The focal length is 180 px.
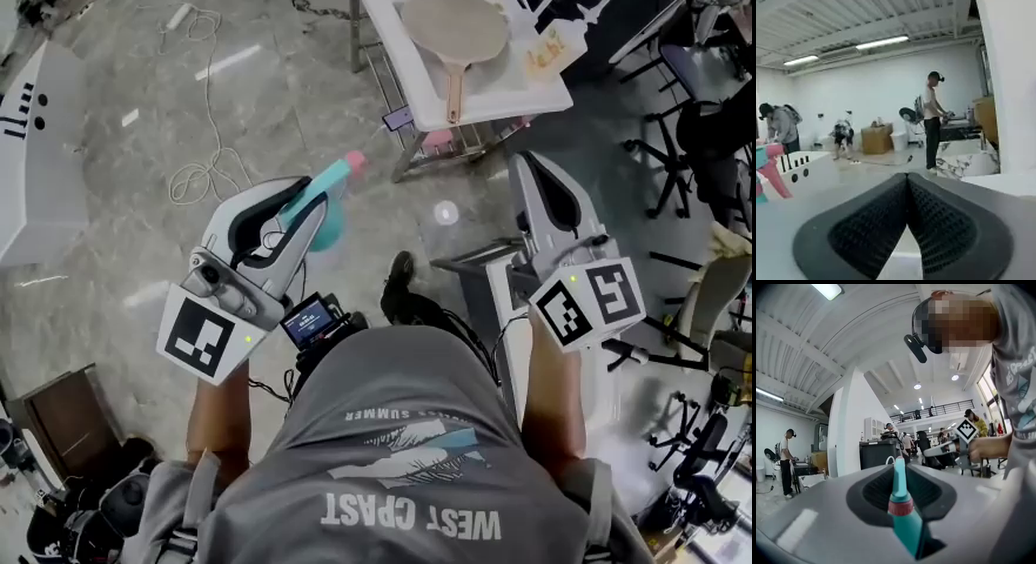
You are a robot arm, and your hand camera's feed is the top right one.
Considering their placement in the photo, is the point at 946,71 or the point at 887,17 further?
the point at 946,71

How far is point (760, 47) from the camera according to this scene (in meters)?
3.479

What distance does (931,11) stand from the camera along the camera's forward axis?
2.681m

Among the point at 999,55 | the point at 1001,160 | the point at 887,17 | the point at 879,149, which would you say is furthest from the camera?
the point at 879,149

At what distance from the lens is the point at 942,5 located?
2534 mm

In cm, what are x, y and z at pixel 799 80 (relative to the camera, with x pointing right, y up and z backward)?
(-293.9, 162.1, -489.5)

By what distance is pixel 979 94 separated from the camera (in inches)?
150.45

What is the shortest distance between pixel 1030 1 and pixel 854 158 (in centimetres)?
417.2

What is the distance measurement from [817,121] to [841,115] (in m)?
0.844

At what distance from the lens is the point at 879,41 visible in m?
3.364

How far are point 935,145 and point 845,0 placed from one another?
2722mm

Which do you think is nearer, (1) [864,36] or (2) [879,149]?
(1) [864,36]

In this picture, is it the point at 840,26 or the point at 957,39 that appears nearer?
the point at 840,26

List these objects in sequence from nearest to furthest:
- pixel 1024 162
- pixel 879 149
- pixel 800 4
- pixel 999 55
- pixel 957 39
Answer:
pixel 999 55 < pixel 1024 162 < pixel 800 4 < pixel 957 39 < pixel 879 149

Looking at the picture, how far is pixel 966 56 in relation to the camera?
11.913 feet

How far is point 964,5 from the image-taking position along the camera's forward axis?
7.158 feet

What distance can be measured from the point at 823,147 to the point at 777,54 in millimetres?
2769

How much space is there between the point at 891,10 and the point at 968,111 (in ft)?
7.035

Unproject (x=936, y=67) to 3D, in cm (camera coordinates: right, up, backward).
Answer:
(95.2, 165.9, -388.0)

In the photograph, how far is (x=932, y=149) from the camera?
2906mm

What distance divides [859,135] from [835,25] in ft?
8.981

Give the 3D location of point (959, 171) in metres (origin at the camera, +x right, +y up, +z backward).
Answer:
(0.465, -0.256, -1.357)

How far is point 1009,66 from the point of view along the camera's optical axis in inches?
32.01
